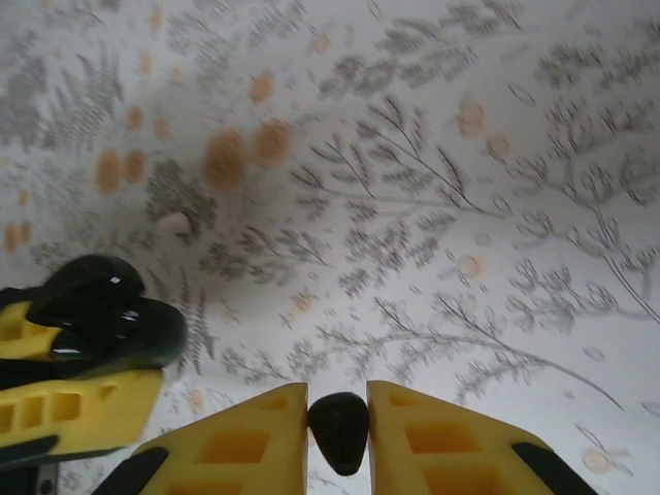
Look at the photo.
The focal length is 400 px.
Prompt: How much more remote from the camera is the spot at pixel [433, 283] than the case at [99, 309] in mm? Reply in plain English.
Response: About 47 millimetres.

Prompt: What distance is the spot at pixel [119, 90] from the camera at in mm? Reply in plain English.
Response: Depth: 340 millimetres.

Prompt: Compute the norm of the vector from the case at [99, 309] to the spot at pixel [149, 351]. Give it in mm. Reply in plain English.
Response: Straight line: 26 millimetres.

